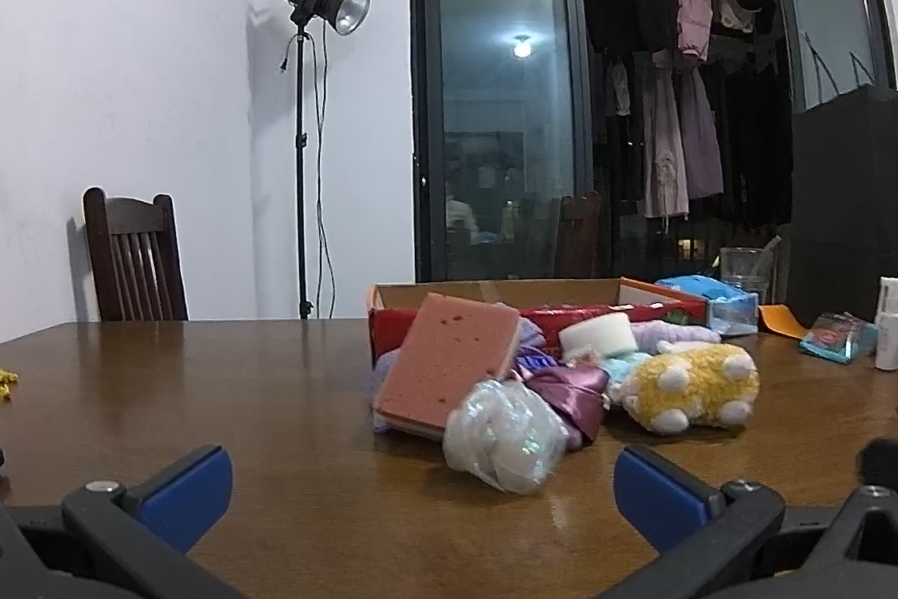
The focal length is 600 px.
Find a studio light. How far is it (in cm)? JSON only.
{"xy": [324, 4], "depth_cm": 176.6}
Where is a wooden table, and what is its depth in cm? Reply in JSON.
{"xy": [268, 410], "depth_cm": 46.4}
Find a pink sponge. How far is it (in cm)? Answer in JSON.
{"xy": [449, 366], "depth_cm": 38.7}
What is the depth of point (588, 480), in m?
0.323
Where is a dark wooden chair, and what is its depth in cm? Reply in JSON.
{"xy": [137, 269], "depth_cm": 111.8}
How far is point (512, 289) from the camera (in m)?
0.740
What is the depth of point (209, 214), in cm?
165.2
